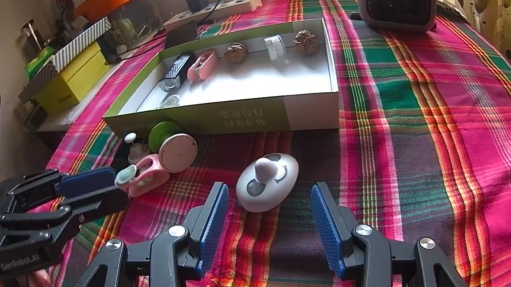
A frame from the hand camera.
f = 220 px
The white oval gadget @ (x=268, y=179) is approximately 4.3 cm in width.
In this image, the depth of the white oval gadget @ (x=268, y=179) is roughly 12.5 cm.
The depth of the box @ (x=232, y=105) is 15.8 cm.
